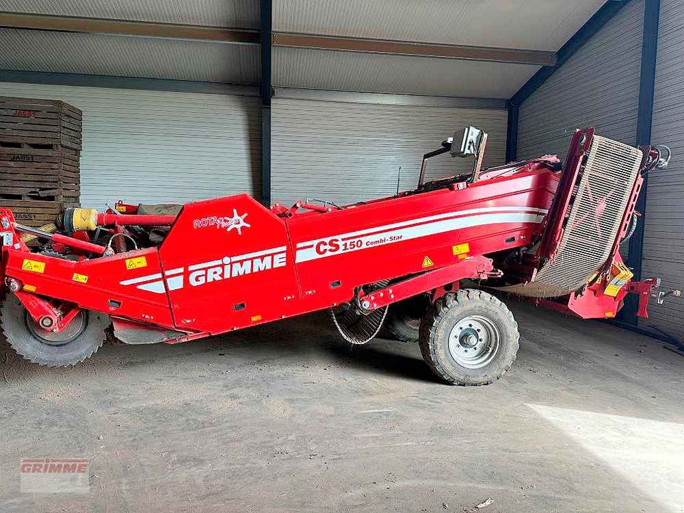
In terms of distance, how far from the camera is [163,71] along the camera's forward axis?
31.8 feet

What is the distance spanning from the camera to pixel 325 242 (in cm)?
390

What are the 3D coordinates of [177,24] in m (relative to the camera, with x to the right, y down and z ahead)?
(-3.19, -4.50, 8.38)

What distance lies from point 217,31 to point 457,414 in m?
8.28

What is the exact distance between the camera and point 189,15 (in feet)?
26.9

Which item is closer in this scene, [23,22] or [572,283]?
[572,283]

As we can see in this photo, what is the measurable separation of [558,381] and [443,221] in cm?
208

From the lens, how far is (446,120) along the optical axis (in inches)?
431

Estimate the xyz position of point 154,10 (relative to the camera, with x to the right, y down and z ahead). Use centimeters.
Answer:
(-348, -458, 806)

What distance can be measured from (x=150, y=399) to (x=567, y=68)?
9.72 metres

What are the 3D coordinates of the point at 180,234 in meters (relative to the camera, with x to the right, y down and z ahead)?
(-1.36, -0.18, 3.65)

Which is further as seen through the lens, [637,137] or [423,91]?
[423,91]

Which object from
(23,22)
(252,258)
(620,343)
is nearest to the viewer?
(252,258)

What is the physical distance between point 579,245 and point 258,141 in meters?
8.15

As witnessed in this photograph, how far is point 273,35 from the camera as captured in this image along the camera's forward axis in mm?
8578

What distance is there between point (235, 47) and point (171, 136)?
2.61 metres

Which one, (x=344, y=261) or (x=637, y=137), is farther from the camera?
(x=637, y=137)

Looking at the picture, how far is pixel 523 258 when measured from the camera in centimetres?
451

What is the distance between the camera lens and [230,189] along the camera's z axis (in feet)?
34.7

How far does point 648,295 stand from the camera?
16.2 feet

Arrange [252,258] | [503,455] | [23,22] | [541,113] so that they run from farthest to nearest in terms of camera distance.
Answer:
[541,113] → [23,22] → [252,258] → [503,455]

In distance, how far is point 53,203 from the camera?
7.91 meters

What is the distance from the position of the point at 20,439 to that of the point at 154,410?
90cm
